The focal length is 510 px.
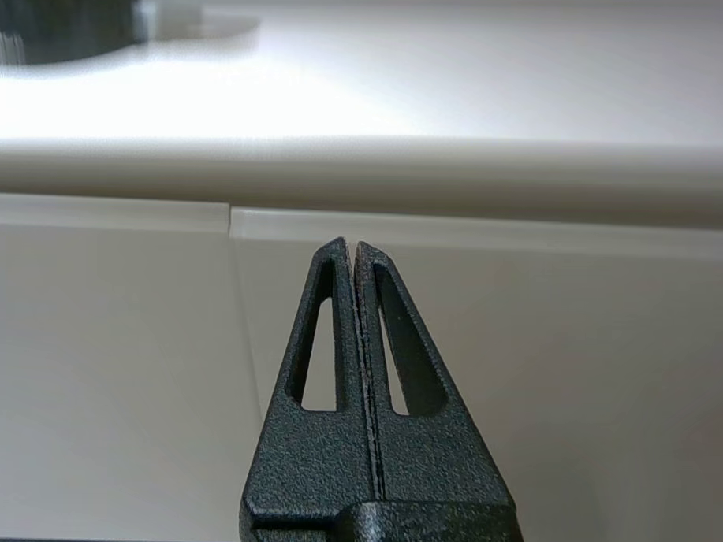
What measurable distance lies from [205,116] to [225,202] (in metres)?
0.052

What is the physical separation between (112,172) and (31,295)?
12.5cm

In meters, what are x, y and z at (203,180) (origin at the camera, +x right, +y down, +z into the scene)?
(-0.090, -0.051, 0.284)

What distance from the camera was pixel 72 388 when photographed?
0.399 meters

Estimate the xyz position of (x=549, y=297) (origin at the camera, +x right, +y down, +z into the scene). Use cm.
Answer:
(10.8, 1.5, 31.0)

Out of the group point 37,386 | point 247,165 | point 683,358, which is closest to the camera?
point 247,165

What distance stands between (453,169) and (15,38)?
32.5cm

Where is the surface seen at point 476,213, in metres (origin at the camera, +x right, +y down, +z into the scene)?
(0.062, -0.032, 0.291)

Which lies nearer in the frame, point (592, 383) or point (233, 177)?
point (233, 177)

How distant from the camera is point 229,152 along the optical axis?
27.2 cm

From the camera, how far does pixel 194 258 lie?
30.7 cm

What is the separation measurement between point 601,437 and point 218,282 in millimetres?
294

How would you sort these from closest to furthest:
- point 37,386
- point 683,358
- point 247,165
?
1. point 247,165
2. point 683,358
3. point 37,386

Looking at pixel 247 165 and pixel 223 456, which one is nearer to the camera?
pixel 247 165

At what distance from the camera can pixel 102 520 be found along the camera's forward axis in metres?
0.556

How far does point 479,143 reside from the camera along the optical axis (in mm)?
275

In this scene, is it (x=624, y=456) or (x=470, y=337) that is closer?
(x=470, y=337)

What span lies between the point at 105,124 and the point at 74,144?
0.021 m

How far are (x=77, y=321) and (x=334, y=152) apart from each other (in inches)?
8.89

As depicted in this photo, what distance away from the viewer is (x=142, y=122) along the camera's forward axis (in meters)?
0.284

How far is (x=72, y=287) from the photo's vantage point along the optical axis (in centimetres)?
32.7

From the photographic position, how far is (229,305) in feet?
1.084

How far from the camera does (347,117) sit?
28.9cm
